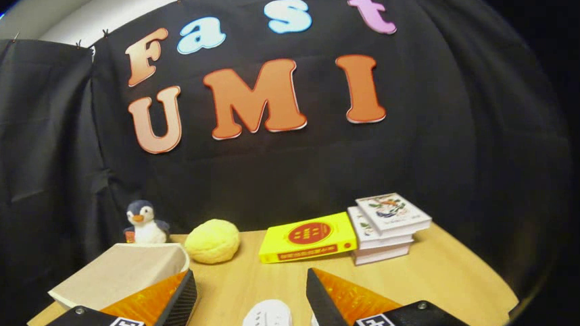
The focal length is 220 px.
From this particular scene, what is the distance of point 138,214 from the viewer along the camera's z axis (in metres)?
0.58

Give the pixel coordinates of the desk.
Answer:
[439,275]

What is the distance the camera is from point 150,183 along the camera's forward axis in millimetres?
901

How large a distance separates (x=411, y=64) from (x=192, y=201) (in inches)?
46.80

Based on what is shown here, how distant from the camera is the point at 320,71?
0.78m

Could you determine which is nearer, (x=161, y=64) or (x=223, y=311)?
(x=223, y=311)

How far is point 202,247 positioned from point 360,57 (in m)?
0.95

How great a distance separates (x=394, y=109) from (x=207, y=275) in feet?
3.03

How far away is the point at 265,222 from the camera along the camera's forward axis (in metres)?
0.88

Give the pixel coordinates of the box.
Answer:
(122, 271)

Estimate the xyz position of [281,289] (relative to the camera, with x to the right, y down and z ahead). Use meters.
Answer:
(-0.007, 0.337, 0.438)

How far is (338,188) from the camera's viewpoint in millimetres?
845

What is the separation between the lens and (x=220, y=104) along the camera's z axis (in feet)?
2.68

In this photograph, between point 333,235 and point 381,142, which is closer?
point 333,235

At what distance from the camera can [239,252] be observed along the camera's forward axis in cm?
64.9

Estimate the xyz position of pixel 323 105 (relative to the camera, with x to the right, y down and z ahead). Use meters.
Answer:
(0.130, -0.246, 0.803)

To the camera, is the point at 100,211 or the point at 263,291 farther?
the point at 100,211

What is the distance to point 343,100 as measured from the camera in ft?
2.61

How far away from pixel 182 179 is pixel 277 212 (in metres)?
0.44
